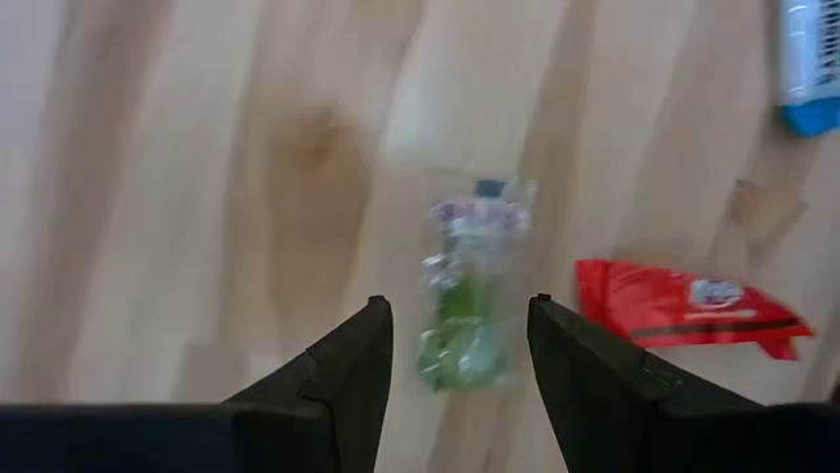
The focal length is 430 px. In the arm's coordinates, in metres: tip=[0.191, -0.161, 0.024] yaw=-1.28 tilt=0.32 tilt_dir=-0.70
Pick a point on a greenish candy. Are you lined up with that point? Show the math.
Greenish candy: pixel (462, 322)
Where the gripper would land: (426, 280)
Error right in the image ≈ 0.013 m
Error up in the image ≈ -0.016 m
Image right, in the arm's axes = (cos(yaw), sin(yaw)) = (cos(-1.28), sin(-1.28)) = (0.287, -0.958)
Image up, in the arm's axes = (-sin(yaw), cos(yaw)) = (0.958, 0.287)
Move = error right × image right + error up × image up = 0.013 × (0.287, -0.958) + (-0.016) × (0.958, 0.287) = (-0.012, -0.017) m
Target = tip + move = (0.191, -0.161) + (-0.012, -0.017) = (0.179, -0.178) m
Length of the move = √((-0.012)² + (-0.017)²) = 0.021 m
Lined up (within 0.02 m)? 0.021 ≥ 0.02, so no
